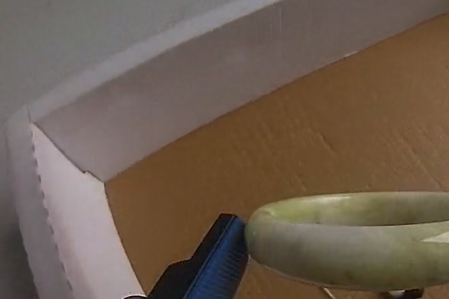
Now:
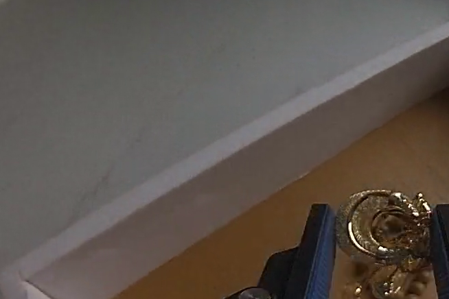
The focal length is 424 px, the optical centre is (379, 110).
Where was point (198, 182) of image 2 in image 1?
[236, 31]
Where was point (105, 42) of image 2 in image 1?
out of view
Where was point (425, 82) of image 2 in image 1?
out of view
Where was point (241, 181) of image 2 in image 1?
[282, 43]
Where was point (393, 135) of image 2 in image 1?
[447, 27]
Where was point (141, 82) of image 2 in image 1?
out of view
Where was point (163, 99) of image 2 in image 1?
out of view
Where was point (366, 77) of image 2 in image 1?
out of view
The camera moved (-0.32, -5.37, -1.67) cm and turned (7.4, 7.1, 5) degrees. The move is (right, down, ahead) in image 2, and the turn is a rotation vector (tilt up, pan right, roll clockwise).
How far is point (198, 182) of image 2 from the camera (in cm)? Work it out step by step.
Match in image 1: (236, 31)
Lens distortion: too large to triangulate
Estimated depth ≈ 25.1 cm
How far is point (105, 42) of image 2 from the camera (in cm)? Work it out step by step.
Match in image 1: out of view, so can't triangulate
Estimated depth ≈ 42.9 cm
